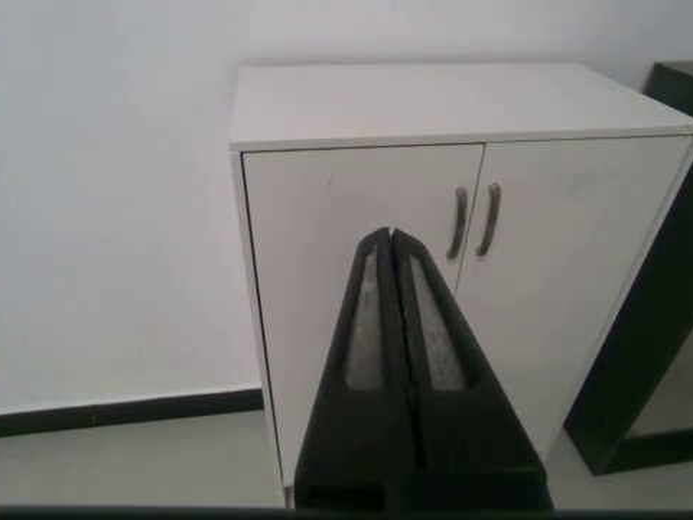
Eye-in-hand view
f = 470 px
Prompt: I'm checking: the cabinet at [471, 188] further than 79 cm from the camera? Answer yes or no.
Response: No

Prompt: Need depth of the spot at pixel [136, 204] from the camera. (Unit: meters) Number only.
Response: 0.732

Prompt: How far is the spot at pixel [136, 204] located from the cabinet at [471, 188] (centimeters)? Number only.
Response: 51.4

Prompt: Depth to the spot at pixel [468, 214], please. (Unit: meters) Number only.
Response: 0.505

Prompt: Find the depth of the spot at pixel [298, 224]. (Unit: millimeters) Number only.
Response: 471

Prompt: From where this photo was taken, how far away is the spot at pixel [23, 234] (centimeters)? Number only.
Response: 73.5

